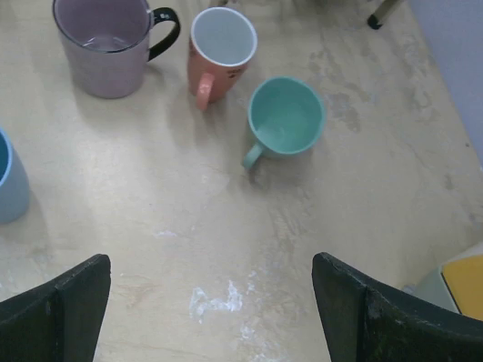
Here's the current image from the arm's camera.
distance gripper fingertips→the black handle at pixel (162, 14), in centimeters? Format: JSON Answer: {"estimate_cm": 30.9}
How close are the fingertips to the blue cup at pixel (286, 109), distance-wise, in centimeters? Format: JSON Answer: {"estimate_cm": 32.4}
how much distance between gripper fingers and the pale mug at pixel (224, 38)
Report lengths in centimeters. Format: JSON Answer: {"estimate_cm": 31.5}
